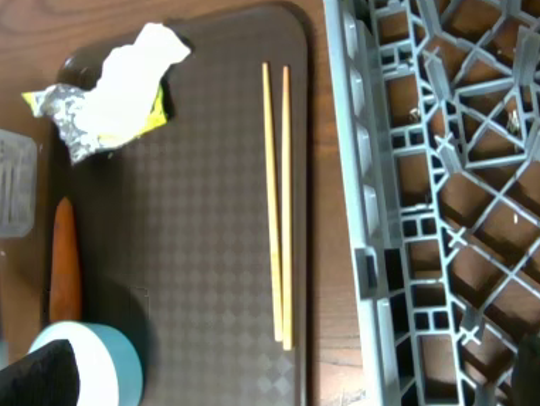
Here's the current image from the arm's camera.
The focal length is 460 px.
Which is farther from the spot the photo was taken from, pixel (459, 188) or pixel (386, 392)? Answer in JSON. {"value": "pixel (459, 188)"}
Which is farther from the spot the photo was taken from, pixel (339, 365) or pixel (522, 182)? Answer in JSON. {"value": "pixel (339, 365)"}
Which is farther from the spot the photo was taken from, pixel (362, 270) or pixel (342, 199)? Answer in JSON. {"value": "pixel (342, 199)"}
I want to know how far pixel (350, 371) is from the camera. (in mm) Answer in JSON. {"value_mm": 359}
